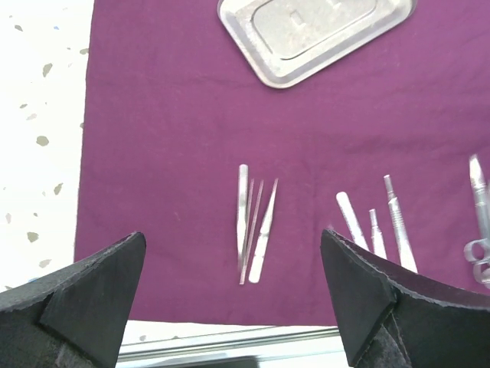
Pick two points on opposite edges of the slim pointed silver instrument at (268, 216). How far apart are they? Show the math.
True size ≈ 13.1 cm
Edges: (253, 282), (277, 180)
Size in pixels = √((277 - 253)² + (282 - 180)²) = 105 px
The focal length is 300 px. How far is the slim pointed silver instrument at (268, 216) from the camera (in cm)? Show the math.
Depth = focal length × true size / size in pixels = 300 × 13.1 / 105 = 37.4 cm
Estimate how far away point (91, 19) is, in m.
0.423
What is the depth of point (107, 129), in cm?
39.9
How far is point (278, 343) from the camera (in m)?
0.359
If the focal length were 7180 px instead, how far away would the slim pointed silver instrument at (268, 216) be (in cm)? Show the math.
Depth = focal length × true size / size in pixels = 7180 × 13.1 / 105 = 895.8 cm
